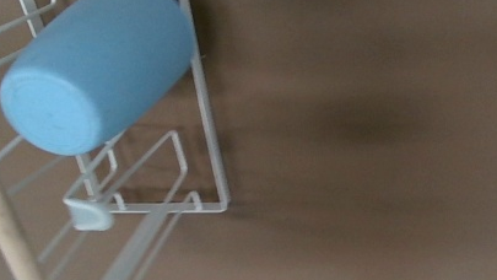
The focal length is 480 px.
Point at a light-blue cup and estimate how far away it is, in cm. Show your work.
Location: (117, 48)
Endpoints: (53, 20), (142, 115)
Span in the image = √((142 - 53)² + (115 - 20)²) = 130 px
True span ≈ 7.2 cm
Depth = focal length · true span / span in the image = 480 · 7.2 / 130 = 26.6 cm
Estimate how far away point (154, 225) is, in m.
0.440
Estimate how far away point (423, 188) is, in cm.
42.0
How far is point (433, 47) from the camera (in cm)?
35.6
